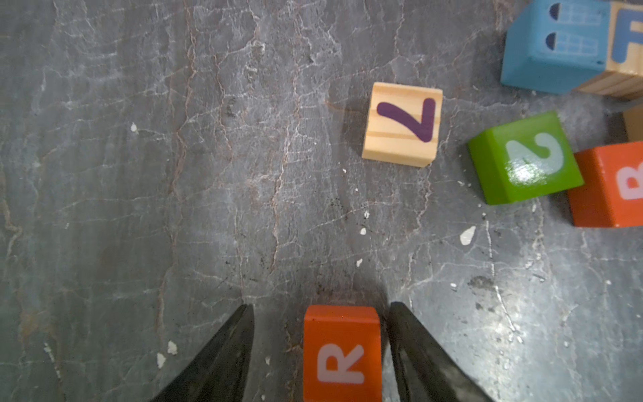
The blue block near column 557, row 37 has a depth from the camera of 9.0 centimetres.
Along its own axes, the gripper should go toward the blue block near column 557, row 37 by 9.5 centimetres right and 9.9 centimetres up.
